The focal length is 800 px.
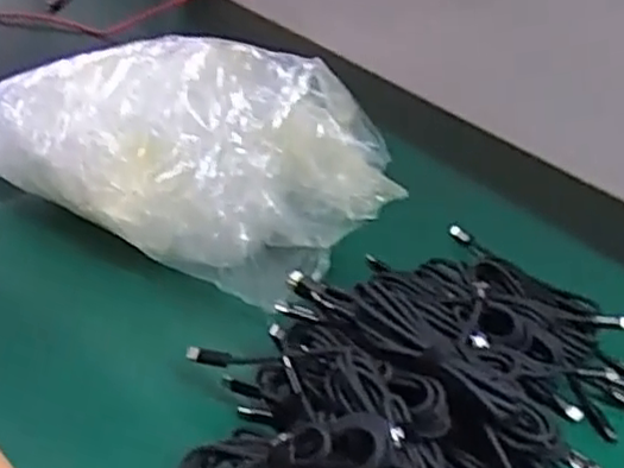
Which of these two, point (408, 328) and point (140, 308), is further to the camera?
point (140, 308)

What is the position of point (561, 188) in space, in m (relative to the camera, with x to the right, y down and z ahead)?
(0.275, -0.050, 0.885)

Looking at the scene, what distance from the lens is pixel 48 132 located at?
58.5cm

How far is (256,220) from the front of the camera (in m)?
0.581

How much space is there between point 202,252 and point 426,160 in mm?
390

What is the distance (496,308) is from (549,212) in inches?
15.59

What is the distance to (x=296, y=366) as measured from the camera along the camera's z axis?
17.99 inches

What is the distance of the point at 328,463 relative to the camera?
0.380 m

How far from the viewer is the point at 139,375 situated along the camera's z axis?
63.6 centimetres

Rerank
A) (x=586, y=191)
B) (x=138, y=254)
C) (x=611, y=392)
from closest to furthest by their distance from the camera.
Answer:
(x=611, y=392) < (x=138, y=254) < (x=586, y=191)

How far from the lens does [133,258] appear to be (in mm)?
593

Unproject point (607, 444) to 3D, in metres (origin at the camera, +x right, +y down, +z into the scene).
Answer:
(0.182, 0.130, 0.496)

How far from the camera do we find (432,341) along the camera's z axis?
0.432m

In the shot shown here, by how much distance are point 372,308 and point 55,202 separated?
28.9 cm

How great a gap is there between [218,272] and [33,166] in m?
0.161

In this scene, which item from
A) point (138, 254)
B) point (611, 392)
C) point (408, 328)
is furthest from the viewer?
point (138, 254)

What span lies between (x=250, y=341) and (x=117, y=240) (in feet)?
0.430

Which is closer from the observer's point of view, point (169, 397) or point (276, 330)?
point (276, 330)

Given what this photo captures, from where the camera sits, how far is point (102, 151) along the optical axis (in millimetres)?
556

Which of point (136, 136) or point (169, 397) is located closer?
point (136, 136)

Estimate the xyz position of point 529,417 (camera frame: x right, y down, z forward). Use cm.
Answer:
(11.4, 9.6, 42.2)

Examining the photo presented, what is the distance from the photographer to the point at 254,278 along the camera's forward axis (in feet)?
1.848

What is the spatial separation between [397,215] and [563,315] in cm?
21.1
